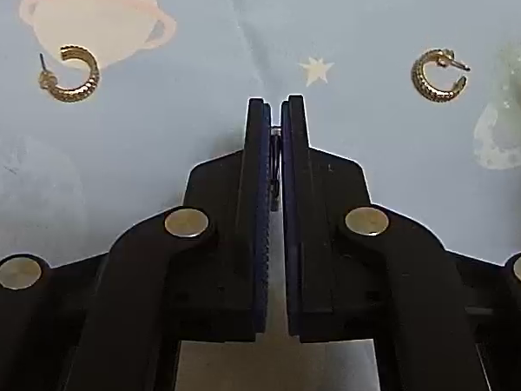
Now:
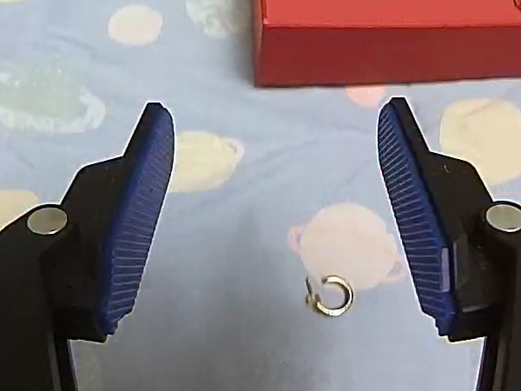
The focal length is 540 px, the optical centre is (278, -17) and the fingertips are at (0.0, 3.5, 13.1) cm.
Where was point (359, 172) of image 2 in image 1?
out of view
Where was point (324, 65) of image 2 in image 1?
out of view
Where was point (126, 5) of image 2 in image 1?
out of view
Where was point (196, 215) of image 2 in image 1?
out of view
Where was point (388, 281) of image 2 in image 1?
[148, 47]
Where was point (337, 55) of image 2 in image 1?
out of view
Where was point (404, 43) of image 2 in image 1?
out of view
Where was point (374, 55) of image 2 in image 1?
out of view
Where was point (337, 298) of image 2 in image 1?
[79, 76]
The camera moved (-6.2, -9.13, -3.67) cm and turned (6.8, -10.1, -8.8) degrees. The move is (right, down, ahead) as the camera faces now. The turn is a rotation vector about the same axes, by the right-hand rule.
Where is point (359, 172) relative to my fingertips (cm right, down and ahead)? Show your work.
Match in image 1: out of view, so can't triangulate
Depth by eye ≈ 23.7 cm
Right of the camera ≈ 3.7 cm
Down from the camera ≈ 8.7 cm
From the fingertips = (right, down, depth) − fingertips = (3.7, 8.7, 23.7) − (0.0, 3.5, 13.1) = (3.7, 5.2, 10.6) cm
Would the fingertips close on that exact spot? no
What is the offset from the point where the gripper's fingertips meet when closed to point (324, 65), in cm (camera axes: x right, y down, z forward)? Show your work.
Match in image 1: out of view, so can't triangulate
Depth by eye ≈ 25.1 cm
Right of the camera = (x − centre x) × depth / focal length = (324 − 278) × 25.1 / 540 = 2.1 cm
Down from the camera = (y − centre y) × depth / focal length = (65 − (-17)) × 25.1 / 540 = 3.8 cm
From the fingertips = (right, down, depth) − fingertips = (2.1, 3.8, 25.1) − (0.0, 3.5, 13.1) = (2.1, 0.3, 12.0) cm
Would the fingertips close on that exact spot? no
